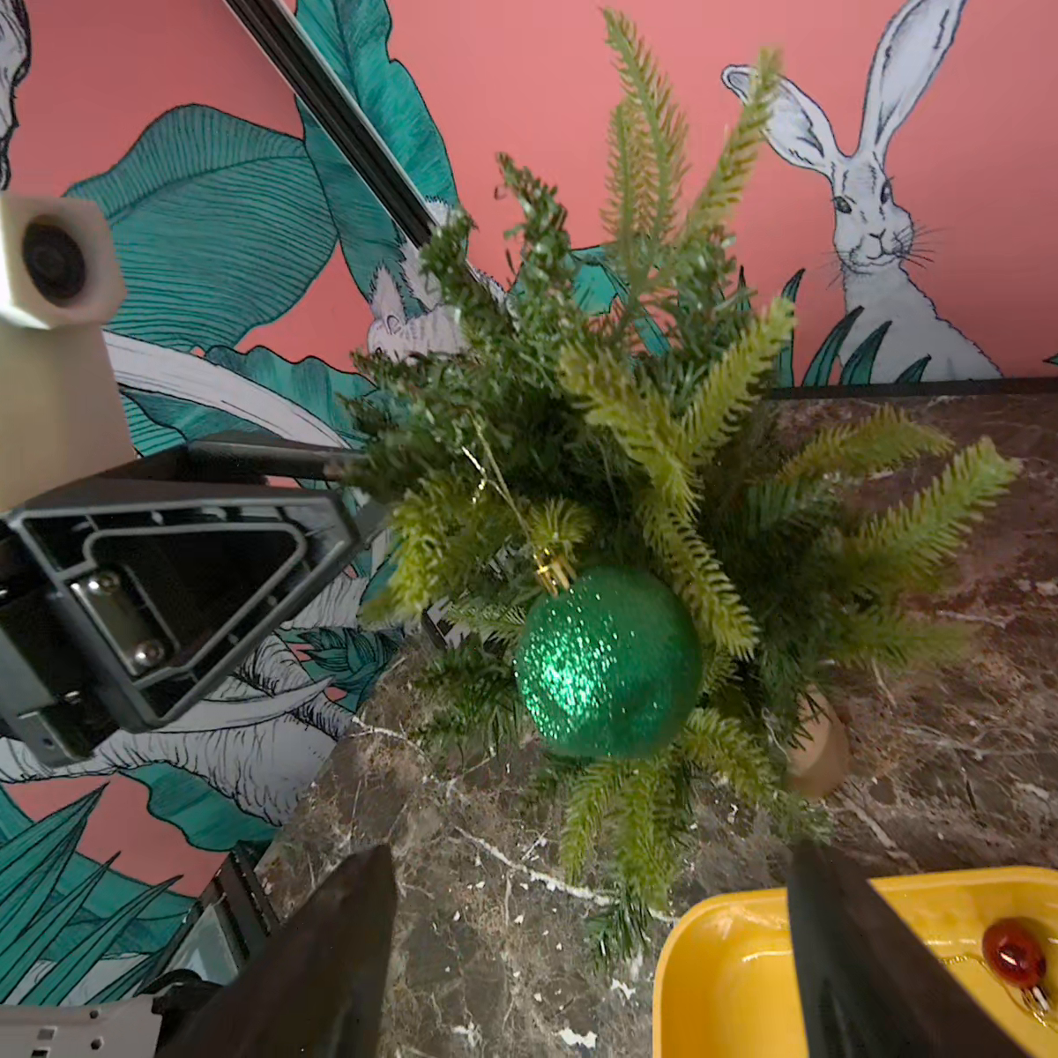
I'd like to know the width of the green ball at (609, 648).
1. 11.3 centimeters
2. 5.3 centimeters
2.
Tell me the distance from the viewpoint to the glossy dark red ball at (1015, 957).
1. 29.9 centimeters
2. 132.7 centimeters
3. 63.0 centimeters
1.
